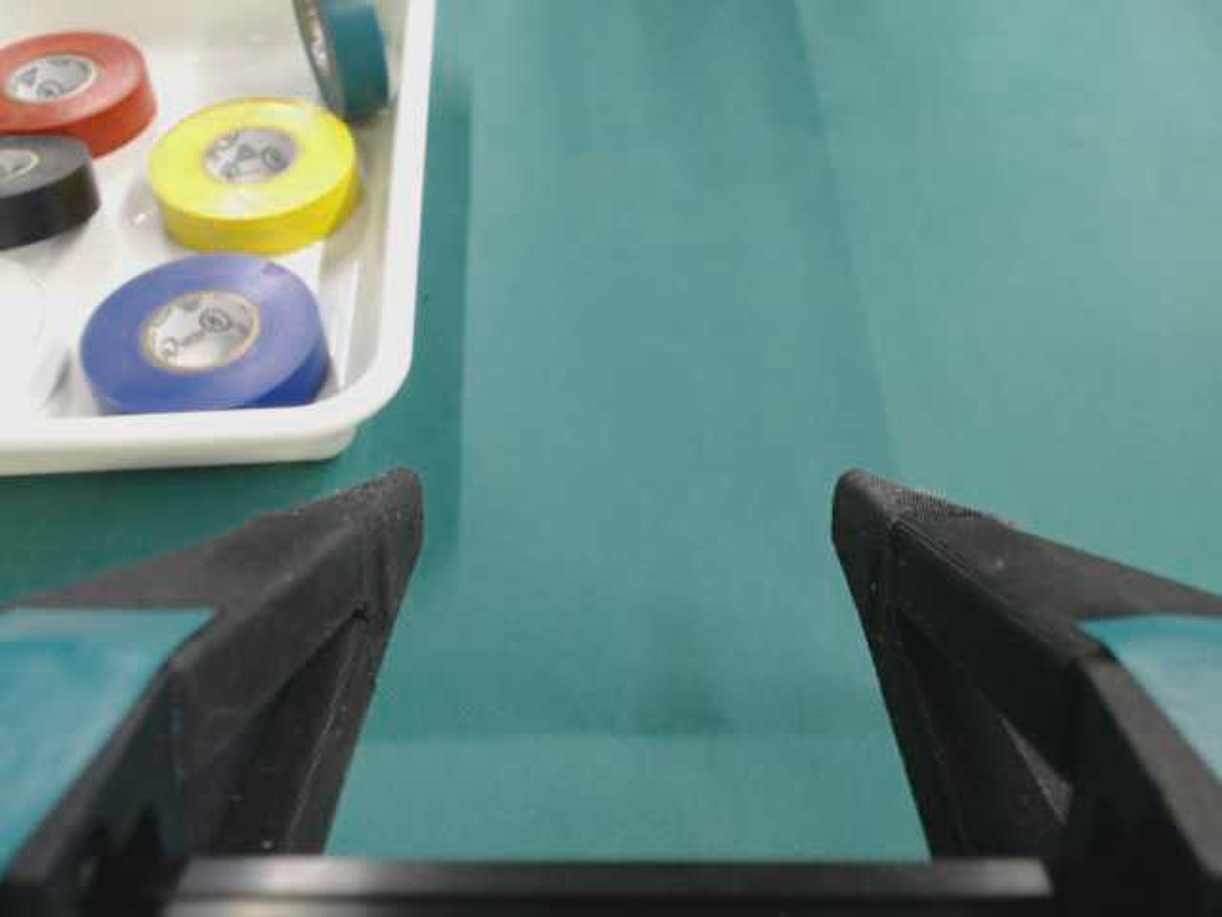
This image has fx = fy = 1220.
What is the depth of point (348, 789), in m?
0.307
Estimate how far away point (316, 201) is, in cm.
43.9
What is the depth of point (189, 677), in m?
0.097
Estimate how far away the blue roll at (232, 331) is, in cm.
38.1
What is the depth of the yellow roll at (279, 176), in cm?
43.6
